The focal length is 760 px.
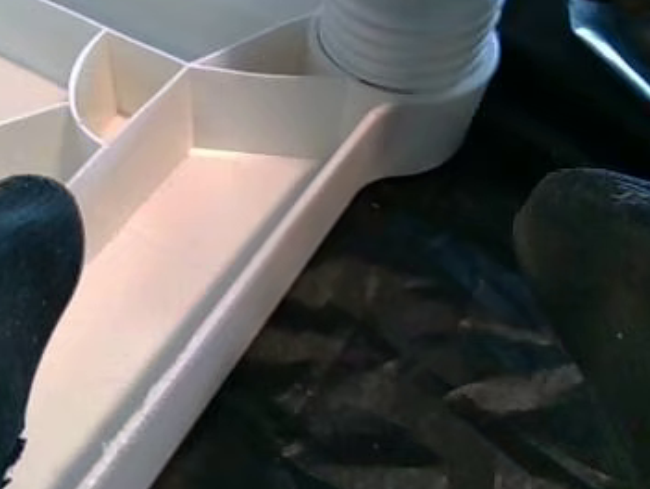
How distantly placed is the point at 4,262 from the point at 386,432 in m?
0.093

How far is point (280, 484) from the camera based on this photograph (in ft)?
0.462

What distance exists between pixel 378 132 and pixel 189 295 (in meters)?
0.054

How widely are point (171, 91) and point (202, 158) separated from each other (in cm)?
2.1

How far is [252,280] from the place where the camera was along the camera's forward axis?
13.6 centimetres

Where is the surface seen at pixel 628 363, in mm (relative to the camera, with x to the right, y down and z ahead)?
(33, 13, 86)

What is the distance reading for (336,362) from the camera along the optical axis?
0.155 meters

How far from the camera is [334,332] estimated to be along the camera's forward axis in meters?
0.159

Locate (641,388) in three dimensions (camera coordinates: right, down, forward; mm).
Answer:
(33, 15, 84)

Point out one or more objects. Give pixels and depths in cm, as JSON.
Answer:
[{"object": "threaded socket", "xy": [406, 37], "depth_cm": 15.2}]

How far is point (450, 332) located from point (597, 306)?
0.225 ft

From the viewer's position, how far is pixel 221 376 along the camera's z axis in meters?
0.146

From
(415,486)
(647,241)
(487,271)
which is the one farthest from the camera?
(487,271)

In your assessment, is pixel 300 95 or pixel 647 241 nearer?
pixel 647 241

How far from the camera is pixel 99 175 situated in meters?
0.152

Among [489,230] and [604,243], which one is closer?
[604,243]

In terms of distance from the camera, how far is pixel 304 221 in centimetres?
14.9

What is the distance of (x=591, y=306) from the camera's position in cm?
9.5
